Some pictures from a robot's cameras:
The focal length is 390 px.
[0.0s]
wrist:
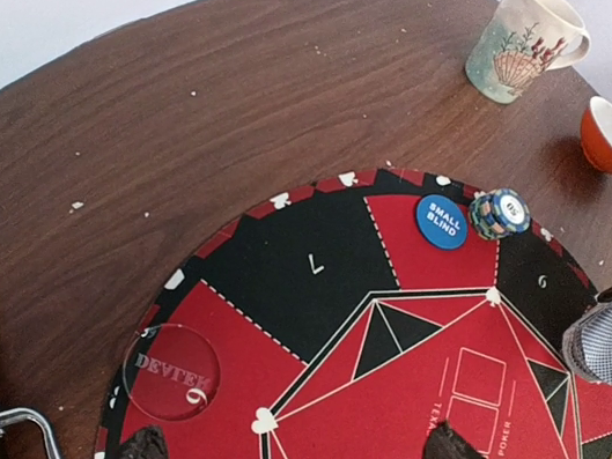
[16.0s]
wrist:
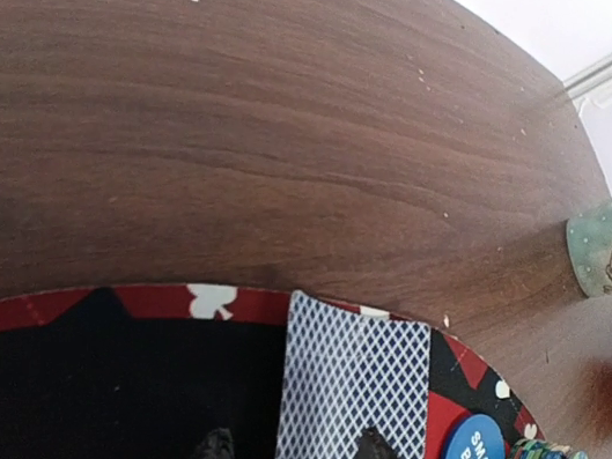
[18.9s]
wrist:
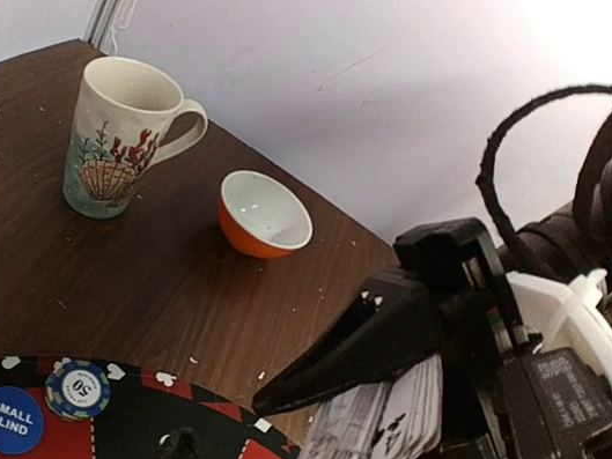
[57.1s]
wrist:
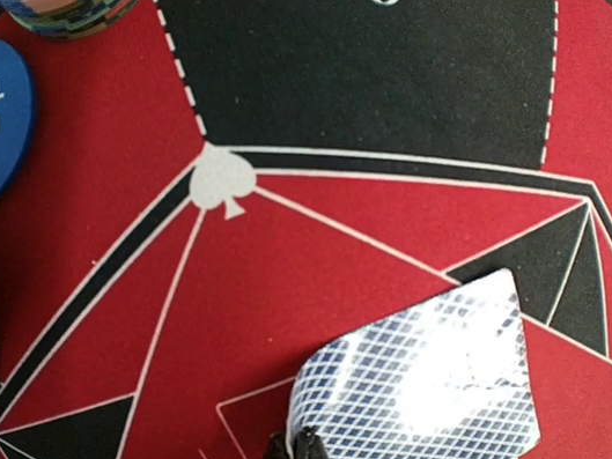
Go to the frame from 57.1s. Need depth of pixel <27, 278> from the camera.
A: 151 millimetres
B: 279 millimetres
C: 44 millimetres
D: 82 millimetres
D
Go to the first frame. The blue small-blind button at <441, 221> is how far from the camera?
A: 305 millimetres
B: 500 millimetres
A
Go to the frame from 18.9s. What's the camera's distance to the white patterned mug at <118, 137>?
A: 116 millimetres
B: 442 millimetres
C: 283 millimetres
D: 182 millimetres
C
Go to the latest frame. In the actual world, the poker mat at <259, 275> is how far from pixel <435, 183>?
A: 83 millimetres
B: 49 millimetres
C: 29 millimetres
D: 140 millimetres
B
